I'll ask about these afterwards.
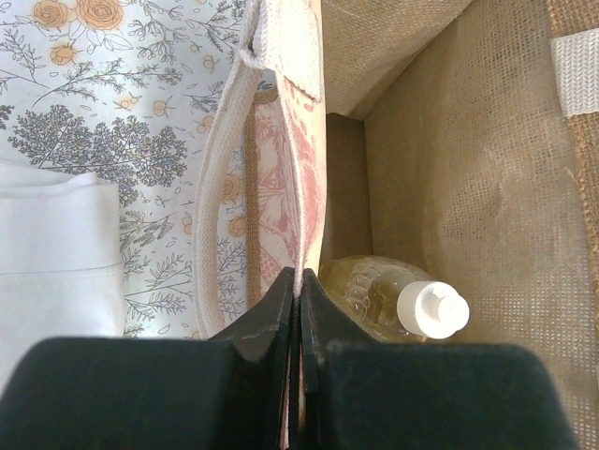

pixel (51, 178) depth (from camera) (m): 0.31
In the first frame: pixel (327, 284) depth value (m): 0.24
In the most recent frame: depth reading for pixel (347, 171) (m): 0.38
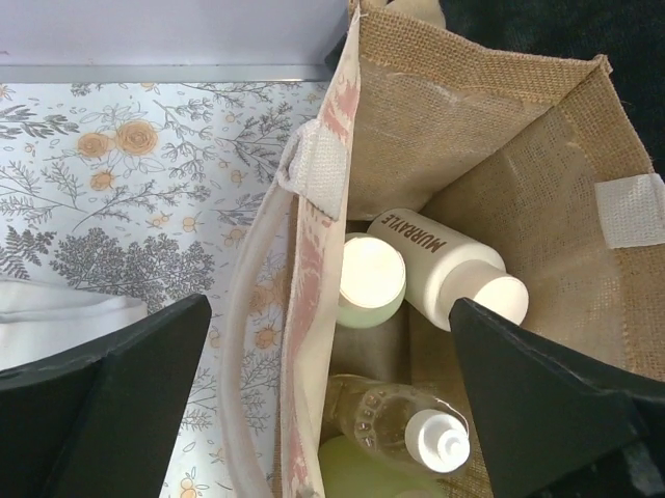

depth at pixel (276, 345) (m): 0.39
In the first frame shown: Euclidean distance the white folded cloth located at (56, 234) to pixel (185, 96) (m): 0.17
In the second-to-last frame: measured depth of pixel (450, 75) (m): 0.25
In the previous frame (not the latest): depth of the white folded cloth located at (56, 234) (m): 0.29
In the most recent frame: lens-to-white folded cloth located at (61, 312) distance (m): 0.35
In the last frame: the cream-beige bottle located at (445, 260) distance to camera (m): 0.28
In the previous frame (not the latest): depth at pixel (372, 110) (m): 0.36
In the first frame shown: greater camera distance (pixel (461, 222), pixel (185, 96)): pixel (185, 96)
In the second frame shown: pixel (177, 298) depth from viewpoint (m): 0.38
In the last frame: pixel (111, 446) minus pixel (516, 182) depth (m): -0.19
